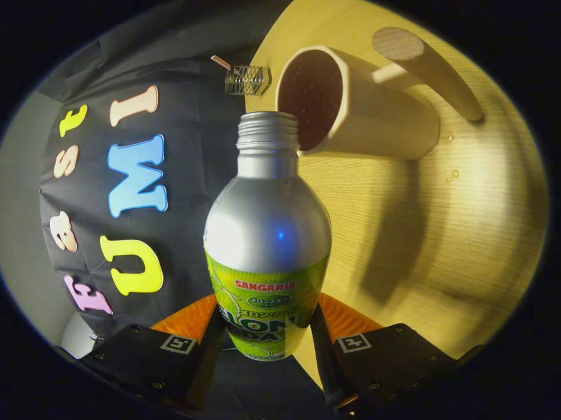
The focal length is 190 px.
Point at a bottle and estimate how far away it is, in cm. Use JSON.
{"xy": [266, 234], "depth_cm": 7.3}
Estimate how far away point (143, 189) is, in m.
0.639
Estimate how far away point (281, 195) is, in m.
0.078
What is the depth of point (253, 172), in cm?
8.0
